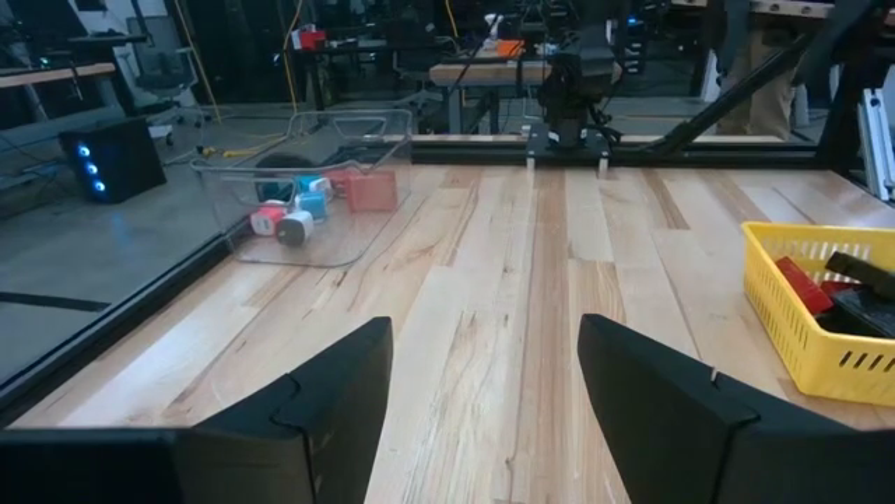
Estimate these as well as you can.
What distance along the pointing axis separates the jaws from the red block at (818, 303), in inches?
~7 inches
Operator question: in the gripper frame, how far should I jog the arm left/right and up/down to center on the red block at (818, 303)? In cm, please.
right 24 centimeters / down 8 centimeters
